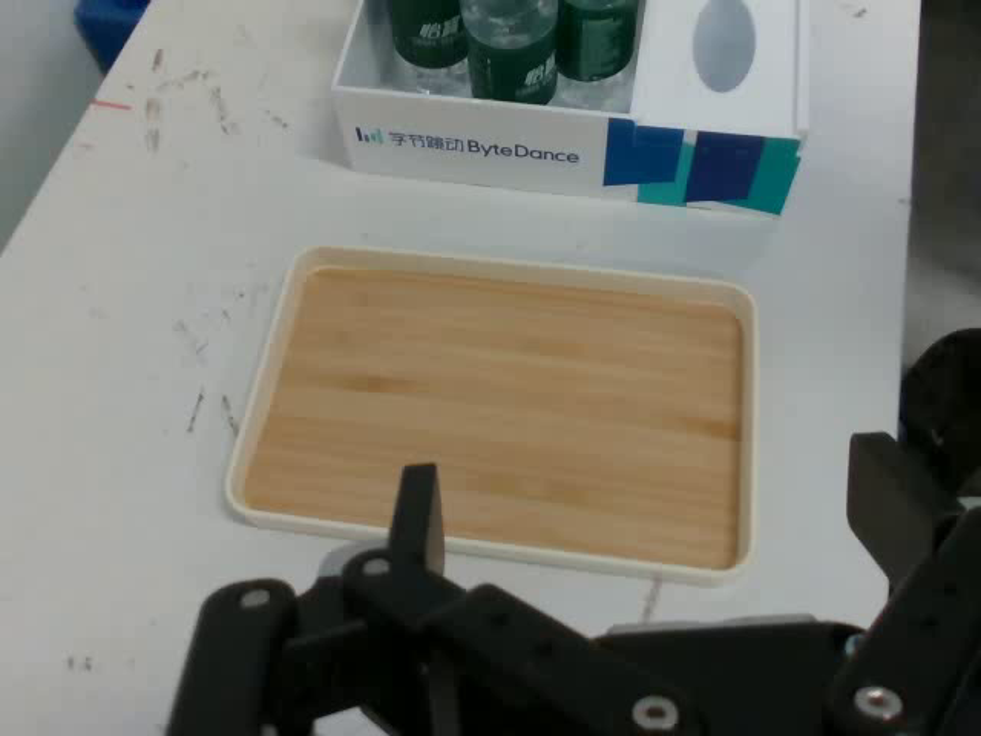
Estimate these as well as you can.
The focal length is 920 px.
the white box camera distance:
60.4 cm
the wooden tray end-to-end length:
29.9 cm
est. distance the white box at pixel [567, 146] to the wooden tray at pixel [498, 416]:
18.4 cm
